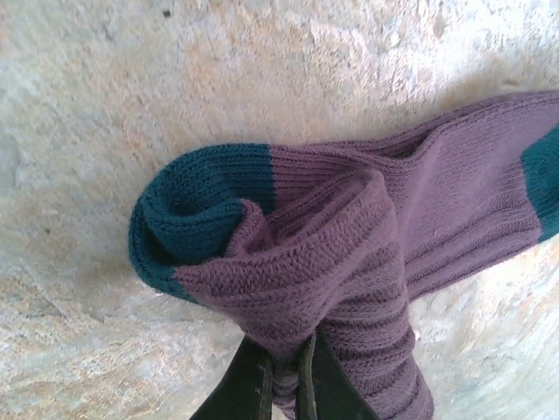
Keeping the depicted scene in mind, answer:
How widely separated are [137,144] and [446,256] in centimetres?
12.0

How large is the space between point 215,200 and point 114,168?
0.080ft

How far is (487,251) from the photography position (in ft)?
0.467

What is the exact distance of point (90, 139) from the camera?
2.87 inches

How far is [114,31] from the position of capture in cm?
6.7

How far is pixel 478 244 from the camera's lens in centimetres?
14.0

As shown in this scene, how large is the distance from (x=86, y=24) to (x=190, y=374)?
105 millimetres

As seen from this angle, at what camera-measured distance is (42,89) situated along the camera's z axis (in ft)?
0.216

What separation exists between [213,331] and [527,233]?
0.436 feet

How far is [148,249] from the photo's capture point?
0.267 feet

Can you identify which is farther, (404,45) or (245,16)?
(404,45)

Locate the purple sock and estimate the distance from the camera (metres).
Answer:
[349, 227], 0.076 metres

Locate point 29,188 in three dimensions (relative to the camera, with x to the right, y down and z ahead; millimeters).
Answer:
(-53, -5, 72)

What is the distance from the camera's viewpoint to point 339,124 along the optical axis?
10.0cm

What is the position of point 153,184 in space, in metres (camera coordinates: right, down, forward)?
(-0.029, -0.006, 0.080)

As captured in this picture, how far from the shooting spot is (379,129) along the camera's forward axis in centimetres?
10.7

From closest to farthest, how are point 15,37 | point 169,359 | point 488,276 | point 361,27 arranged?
point 15,37, point 361,27, point 169,359, point 488,276

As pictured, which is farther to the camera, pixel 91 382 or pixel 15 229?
pixel 91 382
